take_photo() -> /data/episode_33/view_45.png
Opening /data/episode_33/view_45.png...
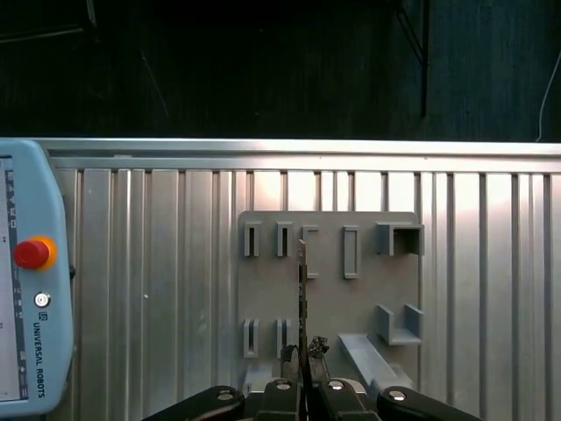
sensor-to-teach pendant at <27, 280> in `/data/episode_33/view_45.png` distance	36.3 centimetres.
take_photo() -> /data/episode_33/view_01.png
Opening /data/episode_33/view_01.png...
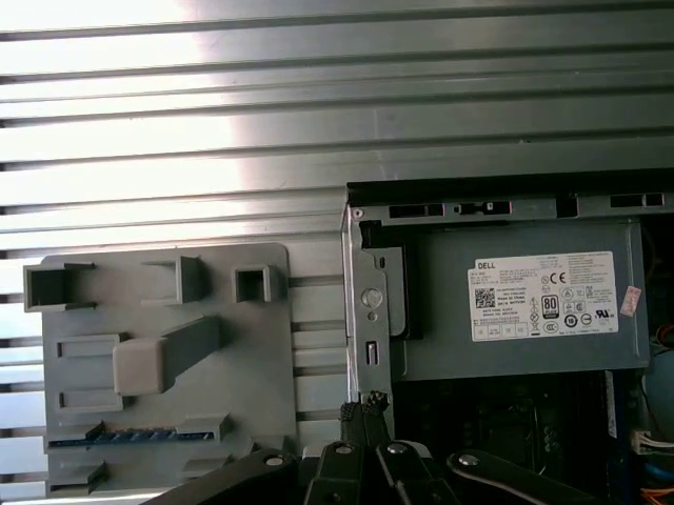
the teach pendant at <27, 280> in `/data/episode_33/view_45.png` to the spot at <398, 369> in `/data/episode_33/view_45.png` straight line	41.6 centimetres.
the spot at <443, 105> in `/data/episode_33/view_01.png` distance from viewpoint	37.8 centimetres.
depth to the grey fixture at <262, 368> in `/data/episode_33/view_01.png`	36.5 centimetres.
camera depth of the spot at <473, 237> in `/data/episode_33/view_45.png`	41.1 centimetres.
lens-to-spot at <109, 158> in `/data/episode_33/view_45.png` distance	40.1 centimetres.
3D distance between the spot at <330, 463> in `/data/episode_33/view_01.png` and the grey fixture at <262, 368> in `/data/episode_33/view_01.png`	27.4 centimetres.
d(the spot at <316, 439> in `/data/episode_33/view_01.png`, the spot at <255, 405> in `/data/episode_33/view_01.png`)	6.2 centimetres.
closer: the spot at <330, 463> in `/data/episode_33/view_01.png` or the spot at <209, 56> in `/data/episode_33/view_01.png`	The spot at <330, 463> in `/data/episode_33/view_01.png`.
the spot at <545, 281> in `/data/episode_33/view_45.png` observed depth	41.2 centimetres.
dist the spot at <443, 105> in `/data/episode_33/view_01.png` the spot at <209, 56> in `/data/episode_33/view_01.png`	21.8 centimetres.
